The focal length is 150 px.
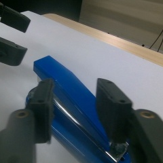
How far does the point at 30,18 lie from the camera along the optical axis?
1.384 feet

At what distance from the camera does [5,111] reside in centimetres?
17.0

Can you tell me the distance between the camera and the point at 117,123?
0.245 ft

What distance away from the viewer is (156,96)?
0.741 feet

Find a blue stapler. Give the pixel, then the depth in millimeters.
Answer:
(67, 88), 141 millimeters

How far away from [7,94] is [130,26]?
4.418 feet

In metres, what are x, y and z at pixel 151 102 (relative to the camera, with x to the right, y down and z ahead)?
(0.095, 0.028, 0.216)

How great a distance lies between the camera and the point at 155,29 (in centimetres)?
124.0

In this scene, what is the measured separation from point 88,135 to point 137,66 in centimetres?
18.7

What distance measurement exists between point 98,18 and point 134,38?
0.39m

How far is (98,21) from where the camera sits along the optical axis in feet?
4.83

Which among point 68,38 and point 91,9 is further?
point 91,9

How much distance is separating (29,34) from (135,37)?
47.43 inches

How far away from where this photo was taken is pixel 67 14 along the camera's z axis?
1106 millimetres

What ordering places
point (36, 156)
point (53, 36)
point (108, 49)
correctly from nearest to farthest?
point (36, 156), point (108, 49), point (53, 36)

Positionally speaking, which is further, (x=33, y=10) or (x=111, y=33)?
(x=111, y=33)

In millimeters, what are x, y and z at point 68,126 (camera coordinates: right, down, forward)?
(-14, 47, 153)

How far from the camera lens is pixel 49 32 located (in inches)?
14.14
